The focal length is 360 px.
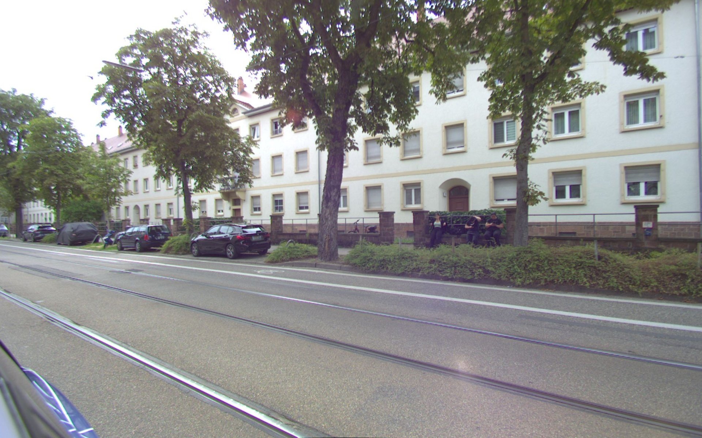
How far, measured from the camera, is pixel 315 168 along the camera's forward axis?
2645 cm

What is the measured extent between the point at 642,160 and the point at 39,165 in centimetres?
4013

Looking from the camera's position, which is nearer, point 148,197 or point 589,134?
point 589,134

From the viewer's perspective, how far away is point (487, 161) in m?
19.1

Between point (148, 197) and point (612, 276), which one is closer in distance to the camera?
point (612, 276)

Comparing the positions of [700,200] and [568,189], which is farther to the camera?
[568,189]

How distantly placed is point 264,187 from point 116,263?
56.0ft

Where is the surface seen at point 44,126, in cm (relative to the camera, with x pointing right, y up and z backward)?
(-2435, 719, -2951)

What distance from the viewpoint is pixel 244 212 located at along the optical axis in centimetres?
3149

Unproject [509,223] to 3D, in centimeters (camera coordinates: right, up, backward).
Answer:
(575, -20, -1283)

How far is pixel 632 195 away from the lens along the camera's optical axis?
1564 cm

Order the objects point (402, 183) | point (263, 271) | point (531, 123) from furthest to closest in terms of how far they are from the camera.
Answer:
point (402, 183) > point (263, 271) > point (531, 123)

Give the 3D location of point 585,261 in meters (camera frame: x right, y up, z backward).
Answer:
(5.03, -0.90, -7.64)

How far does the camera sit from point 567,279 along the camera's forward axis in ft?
24.8

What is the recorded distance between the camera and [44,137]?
30.0m

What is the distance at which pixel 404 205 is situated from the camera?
22236 millimetres

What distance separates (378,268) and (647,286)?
5815 mm

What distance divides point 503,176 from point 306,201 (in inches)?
548

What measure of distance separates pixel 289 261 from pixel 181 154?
8647 millimetres

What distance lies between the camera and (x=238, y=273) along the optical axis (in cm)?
1003

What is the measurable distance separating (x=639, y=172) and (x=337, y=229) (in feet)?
43.6

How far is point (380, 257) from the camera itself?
10.3 m

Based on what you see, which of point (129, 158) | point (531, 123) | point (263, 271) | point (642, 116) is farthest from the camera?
point (129, 158)
